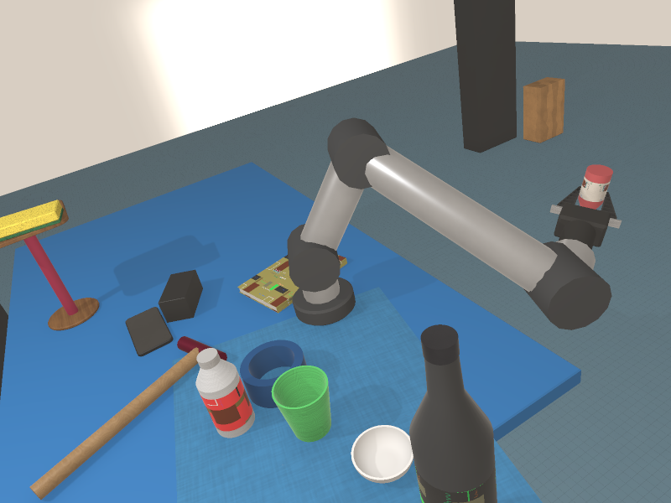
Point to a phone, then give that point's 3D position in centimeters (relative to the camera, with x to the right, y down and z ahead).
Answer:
(148, 331), at (-38.0, 16.3, 101.0)

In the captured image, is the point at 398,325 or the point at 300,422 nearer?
the point at 300,422

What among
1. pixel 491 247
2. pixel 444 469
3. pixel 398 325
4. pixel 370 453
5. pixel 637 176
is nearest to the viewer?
pixel 444 469

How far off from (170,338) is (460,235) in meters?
0.593

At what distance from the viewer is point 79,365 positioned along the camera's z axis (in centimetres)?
97.3

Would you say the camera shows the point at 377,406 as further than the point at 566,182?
No

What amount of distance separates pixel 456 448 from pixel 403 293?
0.546 metres

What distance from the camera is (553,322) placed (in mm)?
699

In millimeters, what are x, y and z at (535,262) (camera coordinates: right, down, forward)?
(286, 16, 710)

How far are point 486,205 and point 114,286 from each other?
183.6cm

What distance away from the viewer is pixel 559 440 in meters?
1.313

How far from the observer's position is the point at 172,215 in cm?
154.3

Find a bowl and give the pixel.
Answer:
(382, 453)

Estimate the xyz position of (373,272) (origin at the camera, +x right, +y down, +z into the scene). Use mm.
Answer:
(80, 45, 1046)

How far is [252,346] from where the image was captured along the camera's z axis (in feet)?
3.006

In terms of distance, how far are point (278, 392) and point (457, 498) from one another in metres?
0.321

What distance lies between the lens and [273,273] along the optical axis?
1.094 m

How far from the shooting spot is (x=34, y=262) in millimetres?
1438

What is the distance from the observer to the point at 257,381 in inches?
30.10

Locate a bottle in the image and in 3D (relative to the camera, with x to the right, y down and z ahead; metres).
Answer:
[595,186], at (0.467, -0.117, 0.893)
